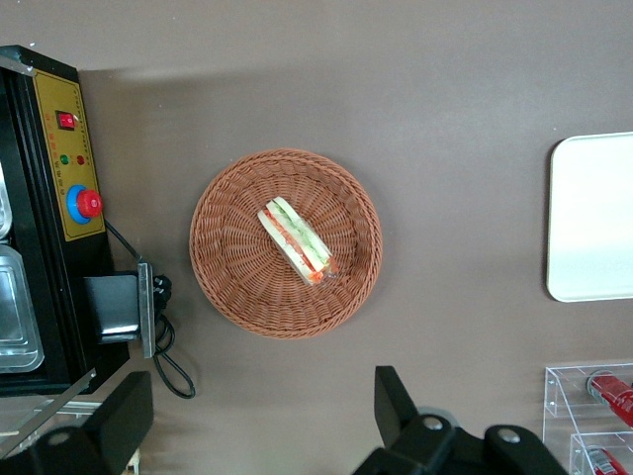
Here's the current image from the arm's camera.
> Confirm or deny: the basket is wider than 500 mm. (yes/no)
No.
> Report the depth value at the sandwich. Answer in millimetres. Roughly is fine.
534 mm.
